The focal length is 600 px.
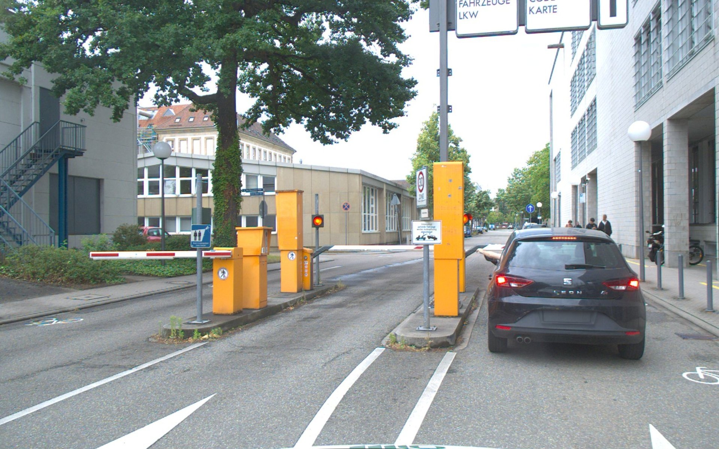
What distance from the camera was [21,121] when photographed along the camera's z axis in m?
21.8

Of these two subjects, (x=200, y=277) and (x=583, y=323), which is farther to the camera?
(x=200, y=277)

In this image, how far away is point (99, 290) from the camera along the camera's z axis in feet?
47.7

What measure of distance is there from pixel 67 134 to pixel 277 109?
8.30 meters

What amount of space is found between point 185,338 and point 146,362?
130 cm

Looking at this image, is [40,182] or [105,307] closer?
[105,307]

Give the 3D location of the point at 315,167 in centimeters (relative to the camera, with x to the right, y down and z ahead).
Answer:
(-325, -333, 3948)

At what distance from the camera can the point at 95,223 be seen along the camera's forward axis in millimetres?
25082

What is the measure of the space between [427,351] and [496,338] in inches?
33.1

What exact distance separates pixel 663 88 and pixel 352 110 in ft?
38.2

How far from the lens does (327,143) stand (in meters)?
27.2

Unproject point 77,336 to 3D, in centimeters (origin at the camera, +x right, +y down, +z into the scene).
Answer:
(-425, 162, 891)

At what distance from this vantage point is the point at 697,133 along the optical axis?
2346 cm

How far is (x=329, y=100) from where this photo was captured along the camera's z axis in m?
25.9

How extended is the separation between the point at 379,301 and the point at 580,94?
124ft

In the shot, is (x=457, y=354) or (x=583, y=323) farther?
(x=457, y=354)

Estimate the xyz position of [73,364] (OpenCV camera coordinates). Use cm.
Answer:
(-331, 156, 687)

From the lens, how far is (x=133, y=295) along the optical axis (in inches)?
549

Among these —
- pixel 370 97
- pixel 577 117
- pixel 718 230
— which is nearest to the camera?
pixel 718 230

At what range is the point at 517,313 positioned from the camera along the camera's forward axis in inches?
260

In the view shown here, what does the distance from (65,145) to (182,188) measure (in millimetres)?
20224

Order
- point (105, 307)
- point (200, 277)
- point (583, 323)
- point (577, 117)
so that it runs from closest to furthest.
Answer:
point (583, 323)
point (105, 307)
point (200, 277)
point (577, 117)

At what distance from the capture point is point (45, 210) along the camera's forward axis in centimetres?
2261
